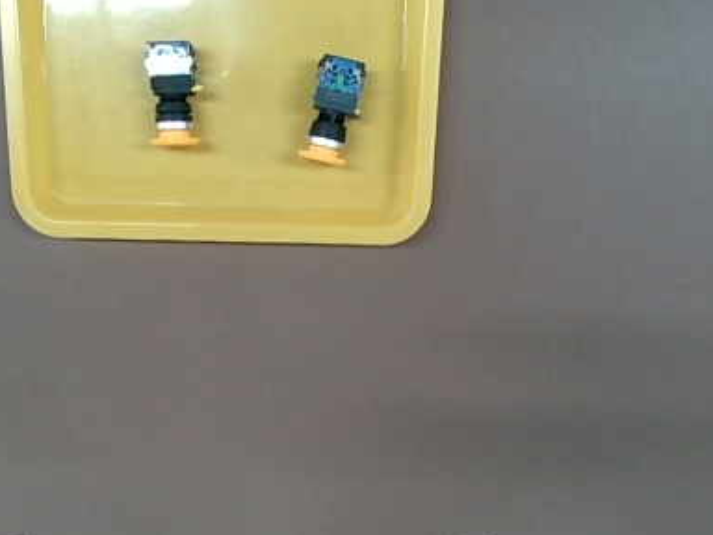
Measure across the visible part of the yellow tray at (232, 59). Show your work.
Real size ≈ 33.2 cm
Opposite edges: (5, 55), (439, 64)
Size in pixels = √((439 − 5)² + (64 − 55)²) = 434 px
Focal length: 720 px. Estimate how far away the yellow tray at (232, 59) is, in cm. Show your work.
Depth = focal length × real size ÷ size in pixels = 720 × 33.2 ÷ 434 = 55.1 cm
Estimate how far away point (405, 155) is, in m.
0.577
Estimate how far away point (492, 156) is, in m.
0.584
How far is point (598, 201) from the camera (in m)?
0.590
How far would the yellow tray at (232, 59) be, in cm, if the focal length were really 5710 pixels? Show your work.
Depth = focal length × real size ÷ size in pixels = 5710 × 33.2 ÷ 434 = 436.8 cm
